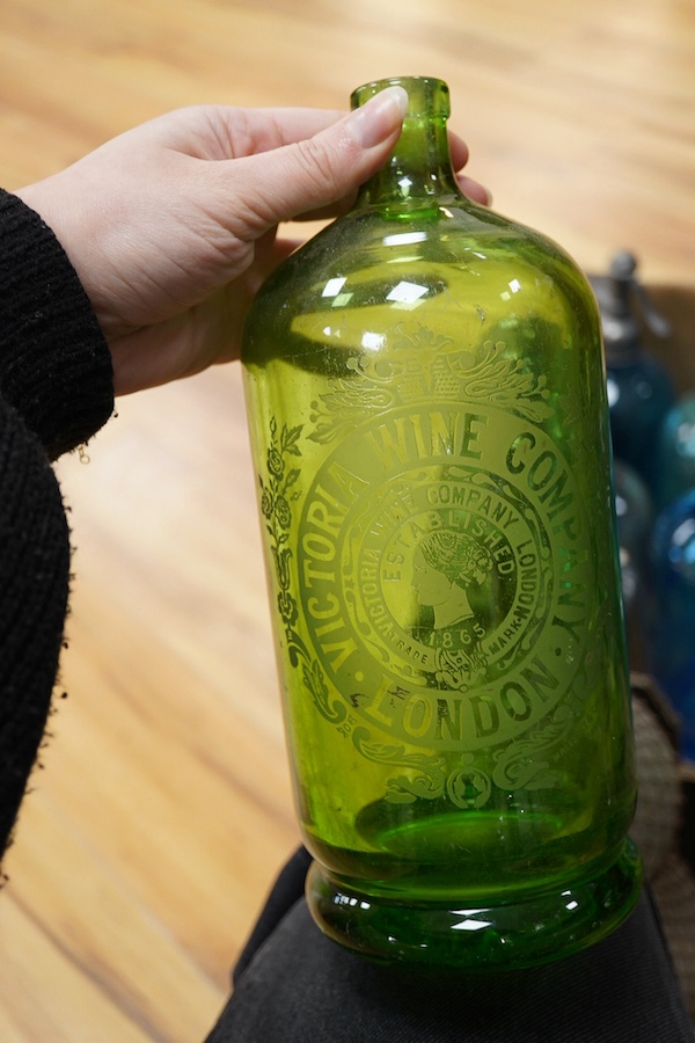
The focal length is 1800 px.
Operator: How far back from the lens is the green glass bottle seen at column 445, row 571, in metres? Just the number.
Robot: 0.505
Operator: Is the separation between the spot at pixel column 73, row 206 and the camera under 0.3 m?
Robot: Nope.
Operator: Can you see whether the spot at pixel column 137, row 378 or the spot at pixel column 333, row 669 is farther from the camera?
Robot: spot at pixel column 137, row 378
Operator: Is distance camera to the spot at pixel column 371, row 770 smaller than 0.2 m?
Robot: Nope.
